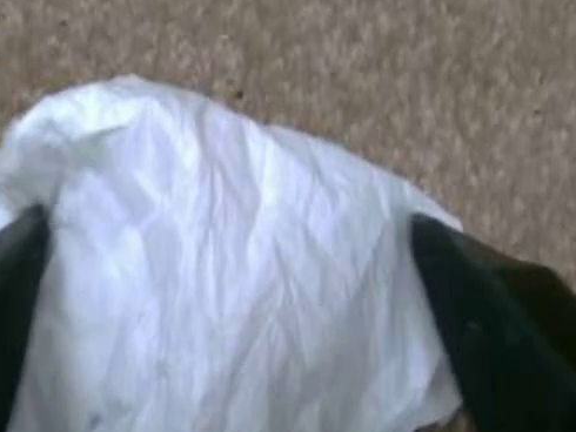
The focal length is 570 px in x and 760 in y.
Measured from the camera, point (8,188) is 12.4 centimeters away.
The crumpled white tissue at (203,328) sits 12.2 centimeters from the camera.
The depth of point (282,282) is 13.0 centimeters.
